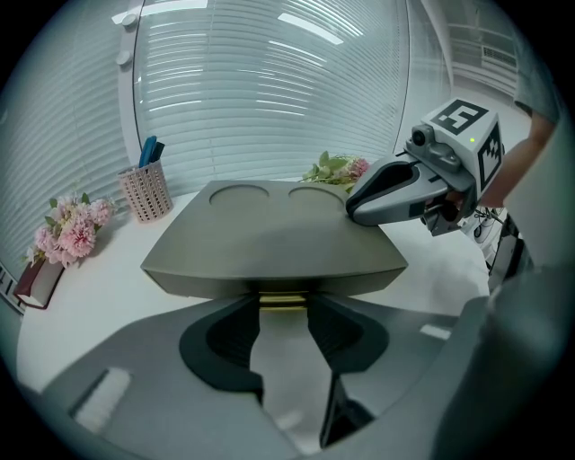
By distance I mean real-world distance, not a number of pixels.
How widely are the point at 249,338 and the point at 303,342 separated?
0.049 m

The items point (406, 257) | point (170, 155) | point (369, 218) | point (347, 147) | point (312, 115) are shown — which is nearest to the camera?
point (369, 218)

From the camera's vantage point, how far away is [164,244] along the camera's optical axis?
0.110 metres

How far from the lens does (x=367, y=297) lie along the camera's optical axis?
12.8cm

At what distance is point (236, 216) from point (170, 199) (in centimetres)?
20.6

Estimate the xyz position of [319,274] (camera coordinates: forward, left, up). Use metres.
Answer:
(0.098, -0.027, -0.036)

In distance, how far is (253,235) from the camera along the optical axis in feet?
0.389

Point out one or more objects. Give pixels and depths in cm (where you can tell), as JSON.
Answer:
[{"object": "mesh pen cup", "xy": [146, 189]}, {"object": "box", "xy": [269, 242], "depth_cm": 11.3}, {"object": "small gold clasp", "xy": [284, 297], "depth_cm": 9.7}, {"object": "book", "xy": [35, 278]}]

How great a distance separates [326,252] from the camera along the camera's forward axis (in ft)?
0.372

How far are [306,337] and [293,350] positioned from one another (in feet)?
0.053

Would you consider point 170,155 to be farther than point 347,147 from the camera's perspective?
No

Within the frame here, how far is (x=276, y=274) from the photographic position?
96 millimetres

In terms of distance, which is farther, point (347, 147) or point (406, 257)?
point (347, 147)

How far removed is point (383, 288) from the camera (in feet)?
0.418

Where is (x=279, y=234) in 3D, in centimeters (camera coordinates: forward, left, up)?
(11.9, 0.4, -0.6)

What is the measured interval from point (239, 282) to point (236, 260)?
0.060 ft

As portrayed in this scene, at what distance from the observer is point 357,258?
10.4 cm

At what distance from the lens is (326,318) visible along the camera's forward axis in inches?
2.69
